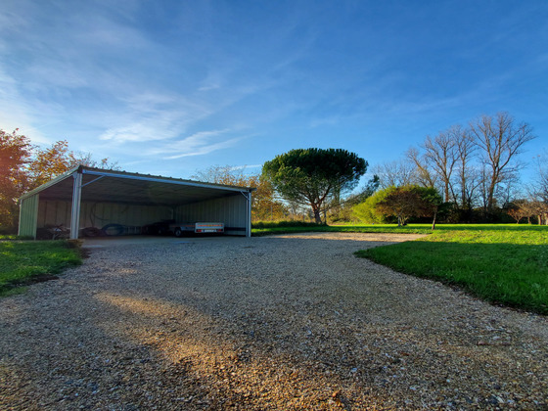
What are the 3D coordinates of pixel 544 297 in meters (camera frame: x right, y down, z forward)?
(3.70, 1.26, 3.53)

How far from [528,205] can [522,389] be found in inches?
1281

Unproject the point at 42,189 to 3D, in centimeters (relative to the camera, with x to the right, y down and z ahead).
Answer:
(-1103, -78, 1519)

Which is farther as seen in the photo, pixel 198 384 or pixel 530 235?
pixel 530 235

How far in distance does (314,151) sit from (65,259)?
26044 millimetres

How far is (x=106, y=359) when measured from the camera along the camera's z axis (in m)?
2.57

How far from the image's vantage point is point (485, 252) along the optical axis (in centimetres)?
715

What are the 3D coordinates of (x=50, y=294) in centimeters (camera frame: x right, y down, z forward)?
(-331, 133, 471)

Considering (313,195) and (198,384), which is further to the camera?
(313,195)

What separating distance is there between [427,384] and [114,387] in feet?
7.32

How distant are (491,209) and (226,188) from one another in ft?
107

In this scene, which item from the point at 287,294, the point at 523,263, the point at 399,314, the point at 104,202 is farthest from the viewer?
the point at 104,202

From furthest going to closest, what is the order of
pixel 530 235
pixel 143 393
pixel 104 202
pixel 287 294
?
pixel 104 202, pixel 530 235, pixel 287 294, pixel 143 393

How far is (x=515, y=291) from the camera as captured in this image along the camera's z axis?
12.8 feet

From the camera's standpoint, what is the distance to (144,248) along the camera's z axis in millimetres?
10881

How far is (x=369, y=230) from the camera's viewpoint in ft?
62.2

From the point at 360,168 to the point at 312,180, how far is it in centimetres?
647

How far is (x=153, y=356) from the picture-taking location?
8.52 ft

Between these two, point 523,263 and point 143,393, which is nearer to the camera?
point 143,393

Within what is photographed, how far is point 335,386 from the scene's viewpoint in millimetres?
2038

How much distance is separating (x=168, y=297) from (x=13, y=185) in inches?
876

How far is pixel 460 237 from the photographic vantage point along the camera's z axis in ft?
38.6

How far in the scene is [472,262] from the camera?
19.3ft
